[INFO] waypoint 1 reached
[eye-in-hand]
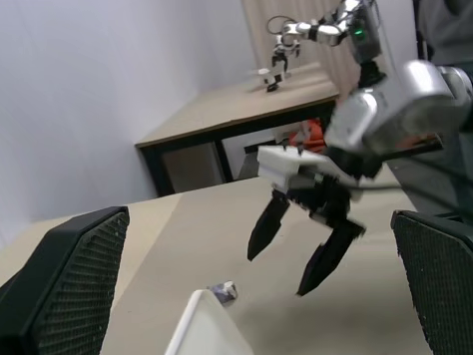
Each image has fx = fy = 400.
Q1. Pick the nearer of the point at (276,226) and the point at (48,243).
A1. the point at (48,243)

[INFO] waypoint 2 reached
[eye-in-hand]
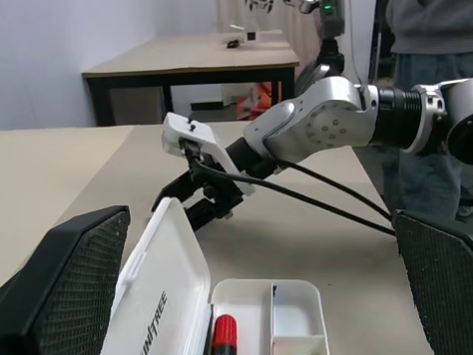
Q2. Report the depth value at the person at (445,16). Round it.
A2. roughly 108 cm

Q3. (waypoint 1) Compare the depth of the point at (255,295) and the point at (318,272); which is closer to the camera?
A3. the point at (318,272)

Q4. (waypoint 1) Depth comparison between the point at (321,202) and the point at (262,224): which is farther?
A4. the point at (262,224)

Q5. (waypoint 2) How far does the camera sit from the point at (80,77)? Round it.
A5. roughly 127 cm

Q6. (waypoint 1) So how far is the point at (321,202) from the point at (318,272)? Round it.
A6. roughly 6 cm

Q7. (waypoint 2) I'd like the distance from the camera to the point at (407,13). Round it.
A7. roughly 116 cm

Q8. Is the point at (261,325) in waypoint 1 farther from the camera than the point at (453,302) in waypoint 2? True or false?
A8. true

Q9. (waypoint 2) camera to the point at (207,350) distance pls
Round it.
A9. roughly 27 cm

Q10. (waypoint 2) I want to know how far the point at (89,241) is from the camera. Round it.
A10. roughly 7 cm

